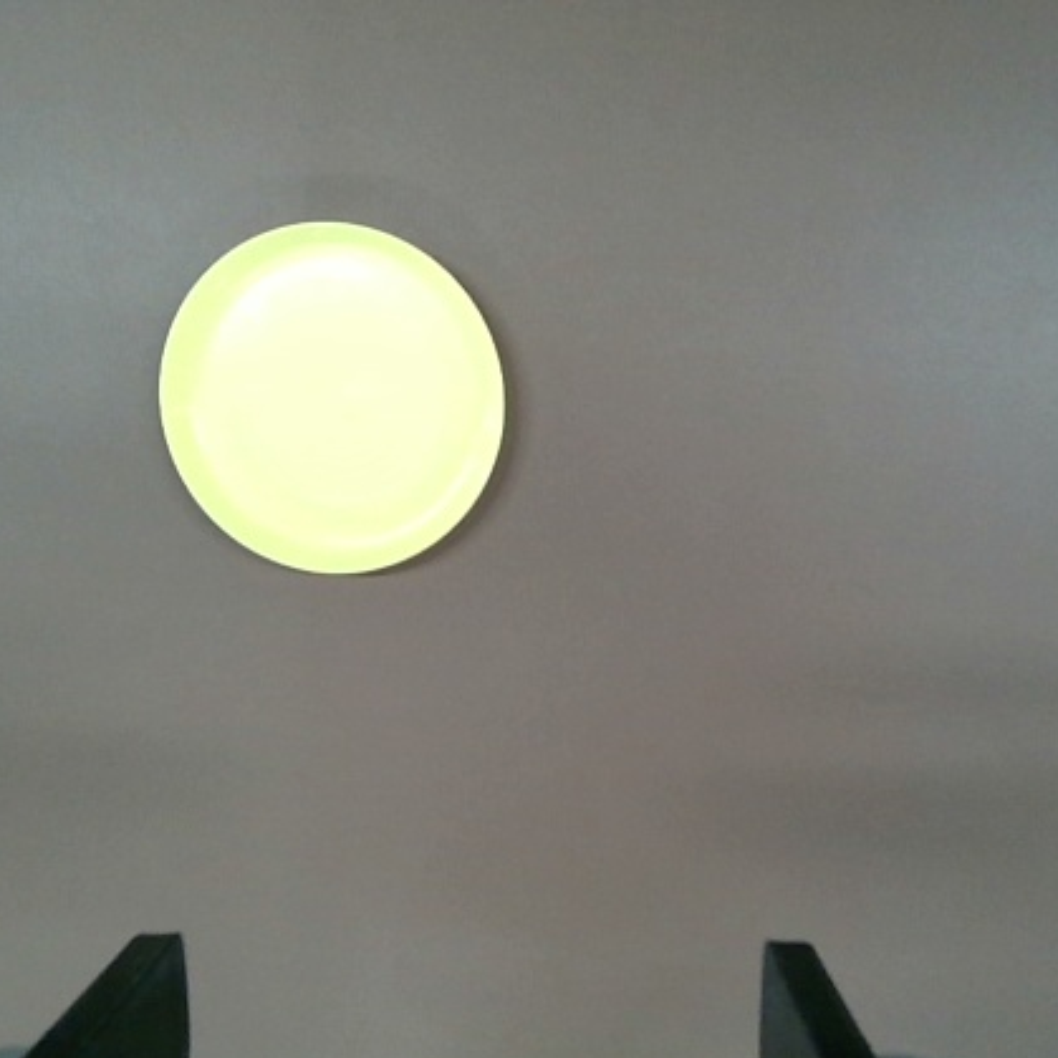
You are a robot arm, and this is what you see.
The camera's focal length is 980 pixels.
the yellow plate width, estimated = 18.2 centimeters
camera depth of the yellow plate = 53.0 centimeters
